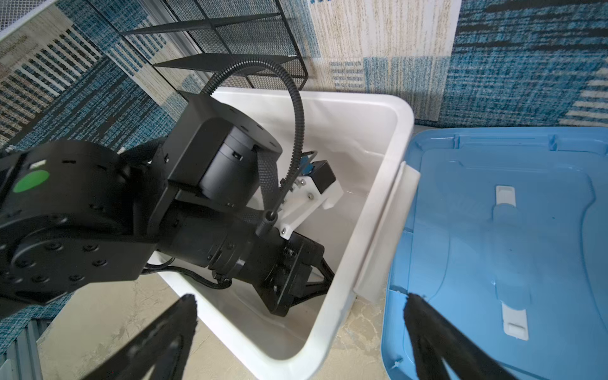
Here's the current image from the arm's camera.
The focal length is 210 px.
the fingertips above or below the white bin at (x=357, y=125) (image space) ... below
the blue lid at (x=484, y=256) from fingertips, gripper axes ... 0.221 meters to the right, 0.096 meters down, 0.129 meters forward
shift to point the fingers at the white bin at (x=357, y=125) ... 0.065 meters to the right, 0.039 meters up
